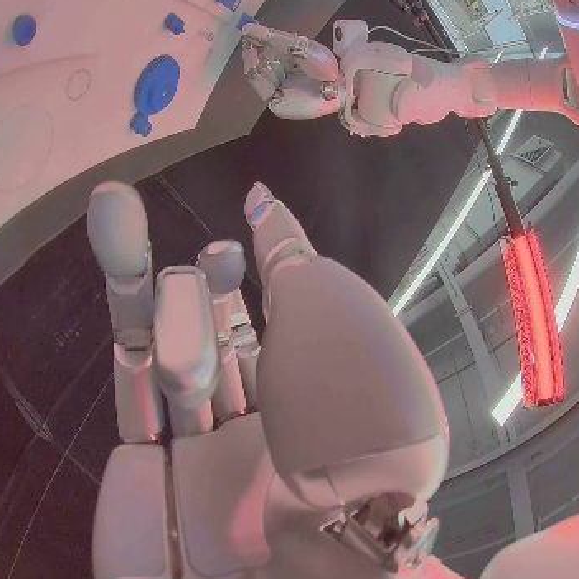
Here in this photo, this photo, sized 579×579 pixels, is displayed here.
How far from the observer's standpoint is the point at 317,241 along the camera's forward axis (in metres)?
1.14

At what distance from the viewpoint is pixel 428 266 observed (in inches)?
85.19

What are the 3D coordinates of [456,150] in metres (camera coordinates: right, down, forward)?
(1.072, -0.697, 1.081)

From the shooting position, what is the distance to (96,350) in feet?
1.80

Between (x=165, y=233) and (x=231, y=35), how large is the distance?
77.2cm

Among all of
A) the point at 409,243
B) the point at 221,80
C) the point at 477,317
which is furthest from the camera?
the point at 477,317

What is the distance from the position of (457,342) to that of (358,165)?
7.633ft

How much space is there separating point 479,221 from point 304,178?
2.87 metres

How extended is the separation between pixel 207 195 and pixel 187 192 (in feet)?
0.34

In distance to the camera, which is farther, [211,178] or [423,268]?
[423,268]

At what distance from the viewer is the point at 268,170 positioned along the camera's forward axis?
3.319 ft

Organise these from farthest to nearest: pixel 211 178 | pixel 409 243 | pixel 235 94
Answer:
pixel 409 243, pixel 211 178, pixel 235 94

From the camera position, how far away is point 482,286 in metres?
2.19

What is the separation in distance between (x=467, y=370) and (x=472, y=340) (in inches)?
22.88

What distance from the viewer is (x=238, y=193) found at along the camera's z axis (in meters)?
1.03

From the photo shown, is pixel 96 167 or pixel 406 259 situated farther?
pixel 406 259

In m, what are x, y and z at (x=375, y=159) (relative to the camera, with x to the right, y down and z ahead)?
(0.459, -0.551, 1.054)

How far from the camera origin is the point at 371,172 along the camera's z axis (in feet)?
3.52

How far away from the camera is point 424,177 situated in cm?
111.2

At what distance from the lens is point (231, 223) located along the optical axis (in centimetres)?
106.4

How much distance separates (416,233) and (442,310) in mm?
1811

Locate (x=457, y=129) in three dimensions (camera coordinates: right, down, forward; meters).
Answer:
(1.086, -0.807, 1.040)
